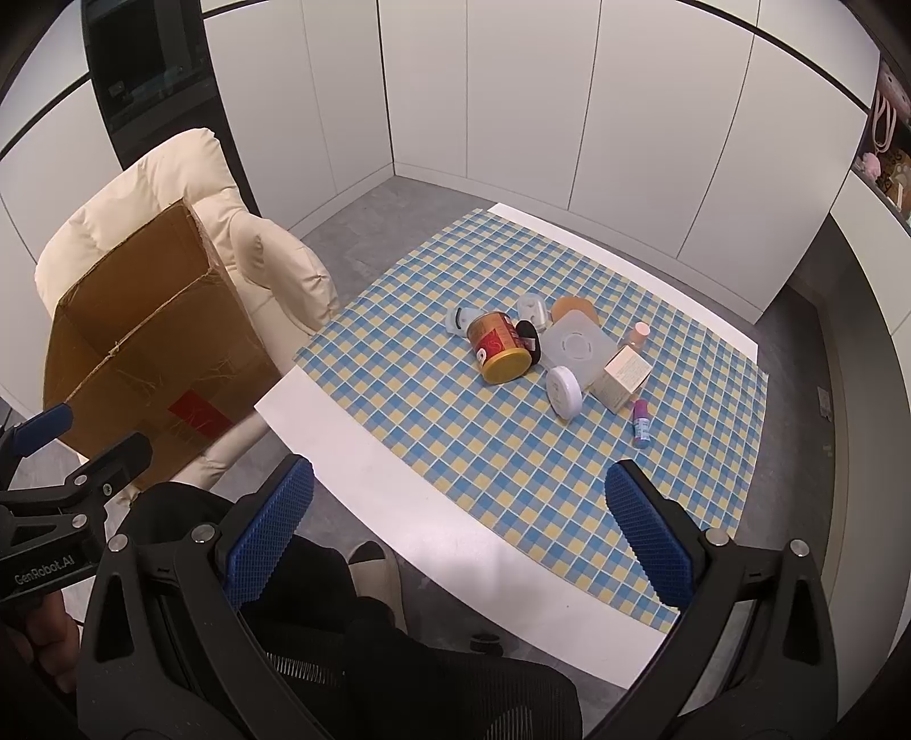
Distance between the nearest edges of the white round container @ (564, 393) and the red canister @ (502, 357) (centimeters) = 2.4
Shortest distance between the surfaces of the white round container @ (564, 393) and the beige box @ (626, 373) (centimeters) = 3.6
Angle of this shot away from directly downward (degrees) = 32
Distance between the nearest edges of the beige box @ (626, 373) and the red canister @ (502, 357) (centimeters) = 7.5
